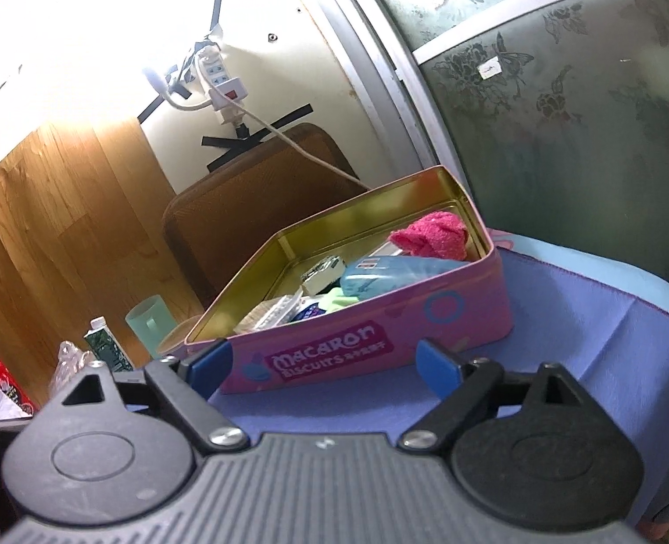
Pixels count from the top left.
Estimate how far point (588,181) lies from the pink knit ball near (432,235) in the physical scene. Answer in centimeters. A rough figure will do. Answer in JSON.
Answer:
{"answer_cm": 20}
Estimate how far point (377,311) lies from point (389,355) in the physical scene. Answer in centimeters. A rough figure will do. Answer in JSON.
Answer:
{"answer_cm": 4}
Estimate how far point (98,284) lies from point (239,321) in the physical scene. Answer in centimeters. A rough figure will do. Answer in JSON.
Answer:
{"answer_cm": 37}
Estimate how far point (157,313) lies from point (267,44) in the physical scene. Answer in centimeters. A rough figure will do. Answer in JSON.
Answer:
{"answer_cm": 55}
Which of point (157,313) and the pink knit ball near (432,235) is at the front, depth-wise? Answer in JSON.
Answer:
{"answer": "pink knit ball near (432,235)"}
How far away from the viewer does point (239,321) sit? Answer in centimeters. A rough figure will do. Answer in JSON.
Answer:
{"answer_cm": 40}
